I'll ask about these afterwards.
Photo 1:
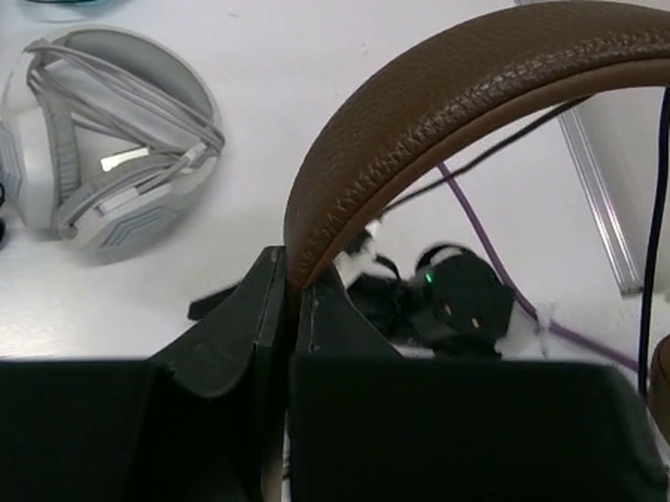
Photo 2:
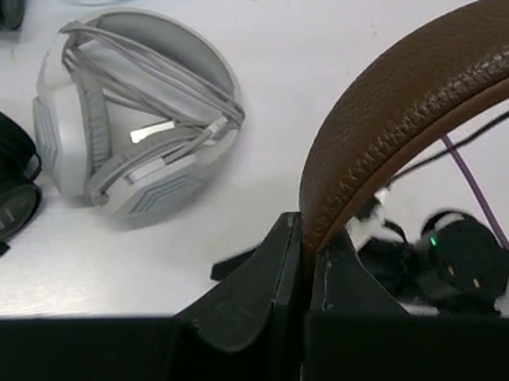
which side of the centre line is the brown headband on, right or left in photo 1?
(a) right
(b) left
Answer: (a) right
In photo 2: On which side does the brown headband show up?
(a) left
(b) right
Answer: (b) right
